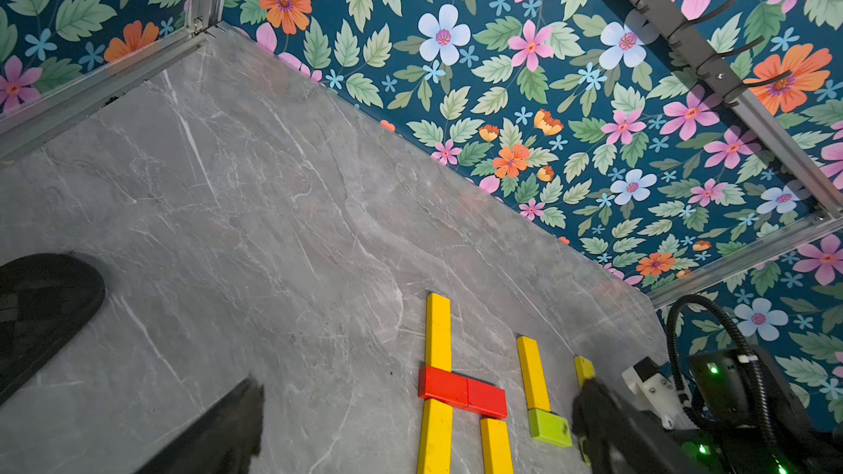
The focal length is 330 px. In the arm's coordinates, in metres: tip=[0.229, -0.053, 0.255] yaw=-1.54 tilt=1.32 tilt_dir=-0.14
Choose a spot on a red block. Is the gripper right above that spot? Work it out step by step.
Red block: pixel (441, 386)
Going straight down, the gripper lands: below the picture
Error right in the picture ≈ 0.166 m
Error up in the picture ≈ 0.101 m
Picture right, in the arm's axes = (cos(yaw), sin(yaw)) = (cos(-1.54), sin(-1.54)) = (0.031, -1.000)
Picture up, in the arm's axes = (-sin(yaw), cos(yaw)) = (1.000, 0.031)
Move = error right × picture right + error up × picture up = 0.166 × (0.031, -1.000) + 0.101 × (1.000, 0.031) = (0.106, -0.163) m
Goal = tip + move = (0.229, -0.053) + (0.106, -0.163) = (0.335, -0.216) m
Distance to move = √(0.106² + (-0.163)²) = 0.194 m
Lined up (within 0.02 m)? 0.194 ≥ 0.02, so no
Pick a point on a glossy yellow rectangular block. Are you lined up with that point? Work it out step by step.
Glossy yellow rectangular block: pixel (532, 368)
Going straight down, the gripper lands: below the picture
Error right in the picture ≈ 0.320 m
Error up in the picture ≈ 0.151 m
Picture right, in the arm's axes = (cos(yaw), sin(yaw)) = (cos(-1.54), sin(-1.54)) = (0.031, -1.000)
Picture up, in the arm's axes = (-sin(yaw), cos(yaw)) = (1.000, 0.031)
Move = error right × picture right + error up × picture up = 0.320 × (0.031, -1.000) + 0.151 × (1.000, 0.031) = (0.161, -0.315) m
Goal = tip + move = (0.229, -0.053) + (0.161, -0.315) = (0.390, -0.368) m
Distance to move = √(0.161² + (-0.315)²) = 0.354 m
Lined up (within 0.02 m)? 0.354 ≥ 0.02, so no
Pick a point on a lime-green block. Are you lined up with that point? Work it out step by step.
Lime-green block: pixel (548, 424)
Going straight down, the gripper lands: below the picture
Error right in the picture ≈ 0.334 m
Error up in the picture ≈ 0.090 m
Picture right, in the arm's axes = (cos(yaw), sin(yaw)) = (cos(-1.54), sin(-1.54)) = (0.031, -1.000)
Picture up, in the arm's axes = (-sin(yaw), cos(yaw)) = (1.000, 0.031)
Move = error right × picture right + error up × picture up = 0.334 × (0.031, -1.000) + 0.090 × (1.000, 0.031) = (0.100, -0.331) m
Goal = tip + move = (0.229, -0.053) + (0.100, -0.331) = (0.329, -0.384) m
Distance to move = √(0.100² + (-0.331)²) = 0.346 m
Lined up (within 0.02 m)? 0.346 ≥ 0.02, so no
